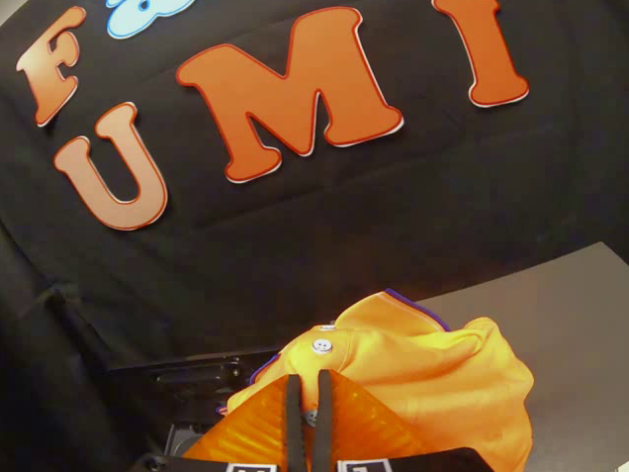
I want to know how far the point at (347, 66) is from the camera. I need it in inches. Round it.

20

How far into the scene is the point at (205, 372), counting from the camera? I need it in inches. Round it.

15

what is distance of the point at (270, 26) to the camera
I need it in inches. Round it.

19

